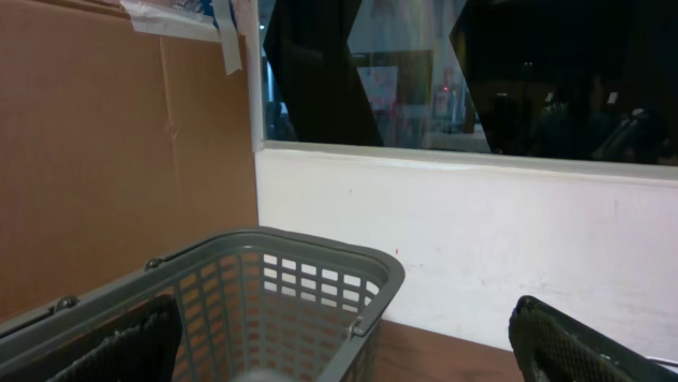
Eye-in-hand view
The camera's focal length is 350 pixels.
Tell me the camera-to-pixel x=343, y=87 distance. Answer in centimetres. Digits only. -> 72.8
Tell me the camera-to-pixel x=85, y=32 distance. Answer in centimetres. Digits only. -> 45.8
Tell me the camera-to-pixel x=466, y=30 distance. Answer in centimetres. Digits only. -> 61.2
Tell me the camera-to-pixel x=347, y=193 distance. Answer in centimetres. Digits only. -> 73.8
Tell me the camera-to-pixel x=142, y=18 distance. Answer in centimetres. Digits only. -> 52.9
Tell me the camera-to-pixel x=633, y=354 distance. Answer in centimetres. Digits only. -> 6.3
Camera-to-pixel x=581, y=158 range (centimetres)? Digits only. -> 58.5
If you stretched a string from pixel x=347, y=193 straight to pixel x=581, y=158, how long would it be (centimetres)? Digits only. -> 43.1
